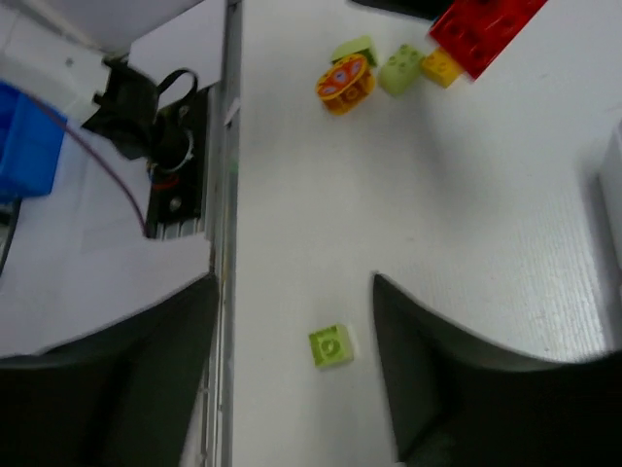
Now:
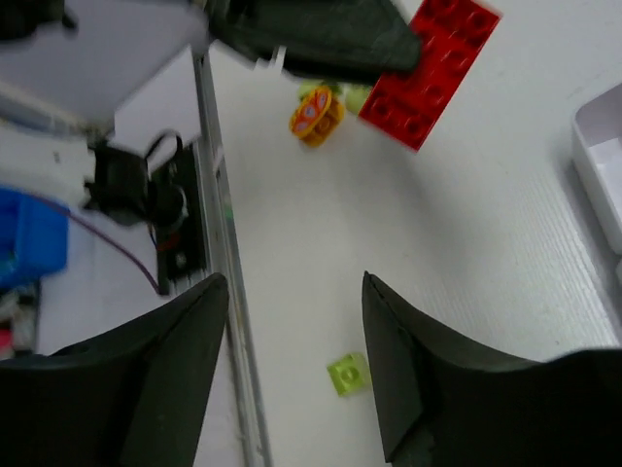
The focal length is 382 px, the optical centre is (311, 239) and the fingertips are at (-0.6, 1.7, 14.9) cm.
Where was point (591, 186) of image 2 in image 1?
[616, 201]
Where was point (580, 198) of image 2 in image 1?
[598, 214]
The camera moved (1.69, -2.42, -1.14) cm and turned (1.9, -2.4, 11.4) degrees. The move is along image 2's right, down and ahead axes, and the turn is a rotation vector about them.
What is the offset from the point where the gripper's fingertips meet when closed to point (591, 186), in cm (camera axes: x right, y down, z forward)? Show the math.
In image 1: (616, 201)
Lens distortion: small
Without the rotation = (616, 201) rotated by (-1.9, 2.4, -11.4) degrees = (628, 150)
Parallax in x = 628 - 591 = 37 px
Pixels from centre = 628 - 311 = 317 px
Depth = (focal length * move right - pixels from centre * move ahead) / parallax = (382 * 1.69 - 317 * (-1.14)) / 37 = (645.58 - (-361.38)) / 37 = 1006.96 / 37 = 27.2 cm
Right of the camera ≈ 20.2 cm
Down from the camera ≈ -3.8 cm
Offset = (right, down, depth) - fingertips = (20.2, -3.8, 27.2) - (-0.6, 1.7, 14.9) = (20.8, -5.5, 12.3) cm
Between the fingers? no
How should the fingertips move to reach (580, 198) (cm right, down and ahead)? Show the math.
In image 1: (598, 214)
Lens distortion: small
Without the rotation = (598, 214) rotated by (-1.9, 2.4, -11.4) degrees = (613, 167)
Parallax in x = 613 - 580 = 33 px
Pixels from centre = 613 - 311 = 302 px
Depth = (focal length * move right - pixels from centre * move ahead) / parallax = (382 * 1.69 - 302 * (-1.14)) / 33 = (645.58 - (-344.28)) / 33 = 989.86 / 33 = 30.0 cm
Right of the camera ≈ 21.5 cm
Down from the camera ≈ -3.2 cm
Offset = (right, down, depth) - fingertips = (21.5, -3.2, 30.0) - (-0.6, 1.7, 14.9) = (22.1, -4.9, 15.1) cm
Between the fingers? no
